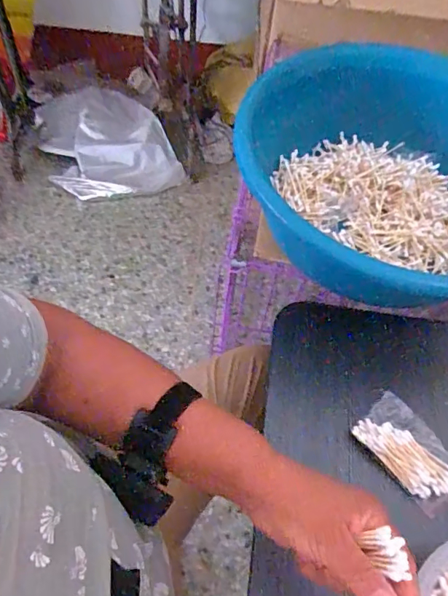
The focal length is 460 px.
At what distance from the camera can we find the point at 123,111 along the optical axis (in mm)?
1281

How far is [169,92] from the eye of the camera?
134.4 cm

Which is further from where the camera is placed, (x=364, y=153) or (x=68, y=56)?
(x=68, y=56)

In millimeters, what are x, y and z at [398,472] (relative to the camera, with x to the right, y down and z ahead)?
(181, 183, 468)

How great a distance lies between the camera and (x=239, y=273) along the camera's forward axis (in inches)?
47.49

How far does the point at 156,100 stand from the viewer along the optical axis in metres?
1.374

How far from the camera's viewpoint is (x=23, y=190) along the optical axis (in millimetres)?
1268

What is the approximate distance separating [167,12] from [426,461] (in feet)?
3.604

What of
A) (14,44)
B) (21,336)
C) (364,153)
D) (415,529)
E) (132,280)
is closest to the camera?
(21,336)

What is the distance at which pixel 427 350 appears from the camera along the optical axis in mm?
602

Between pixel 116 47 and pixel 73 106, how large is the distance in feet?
0.654

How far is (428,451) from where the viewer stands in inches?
18.52

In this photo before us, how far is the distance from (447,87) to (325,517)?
0.595 metres

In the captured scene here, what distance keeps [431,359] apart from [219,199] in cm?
85.1

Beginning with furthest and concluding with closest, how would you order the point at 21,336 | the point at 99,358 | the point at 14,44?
the point at 14,44 > the point at 99,358 > the point at 21,336

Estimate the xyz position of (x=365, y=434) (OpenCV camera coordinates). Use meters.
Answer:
(0.153, 0.149, 0.490)

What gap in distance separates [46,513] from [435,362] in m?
0.523

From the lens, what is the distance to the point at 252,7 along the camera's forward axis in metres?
1.093

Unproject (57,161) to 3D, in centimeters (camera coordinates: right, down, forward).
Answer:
(-46.4, -37.4, 129.4)

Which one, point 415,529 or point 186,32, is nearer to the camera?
point 415,529

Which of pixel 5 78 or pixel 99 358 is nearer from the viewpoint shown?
pixel 99 358

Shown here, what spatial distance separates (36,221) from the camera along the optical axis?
4.002 ft

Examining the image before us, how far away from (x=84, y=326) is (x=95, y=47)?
49.24 inches
